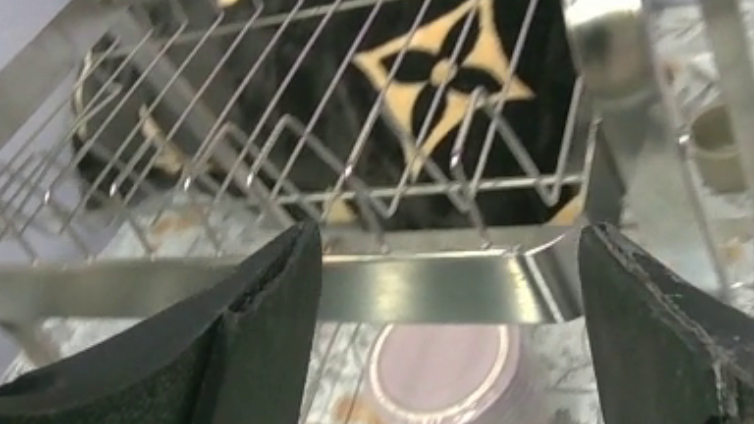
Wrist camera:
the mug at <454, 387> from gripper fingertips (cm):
32.6
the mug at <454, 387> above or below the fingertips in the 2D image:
below
